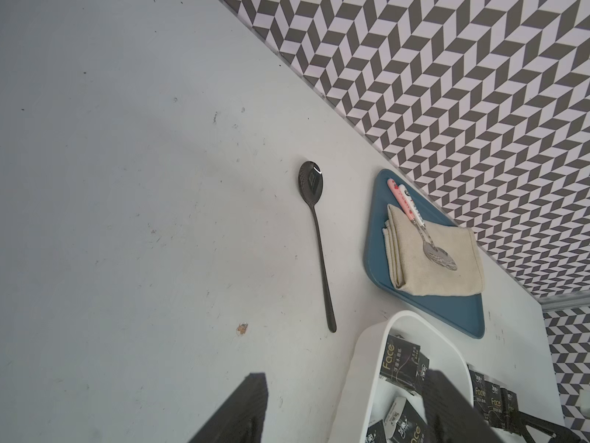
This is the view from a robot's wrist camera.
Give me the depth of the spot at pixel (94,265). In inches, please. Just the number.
9
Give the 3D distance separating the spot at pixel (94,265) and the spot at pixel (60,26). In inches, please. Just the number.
9
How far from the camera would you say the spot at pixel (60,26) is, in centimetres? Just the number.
28
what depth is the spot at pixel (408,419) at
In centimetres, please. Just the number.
27
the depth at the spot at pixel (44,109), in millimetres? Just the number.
249
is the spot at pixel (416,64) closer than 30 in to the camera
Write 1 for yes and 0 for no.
1
